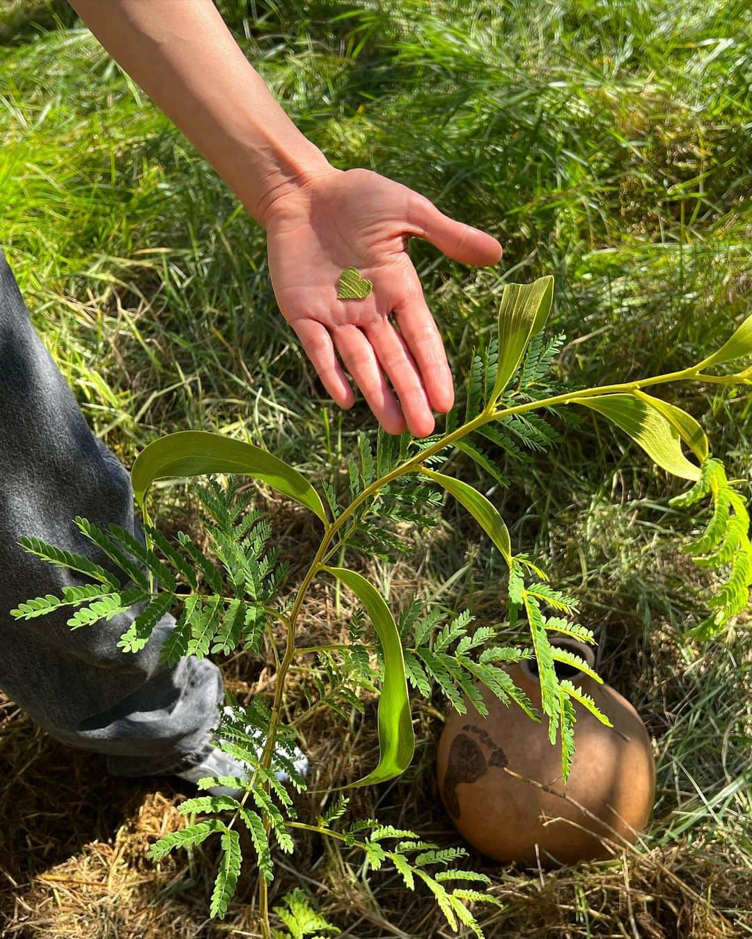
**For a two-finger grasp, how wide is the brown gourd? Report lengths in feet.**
about 0.7 ft

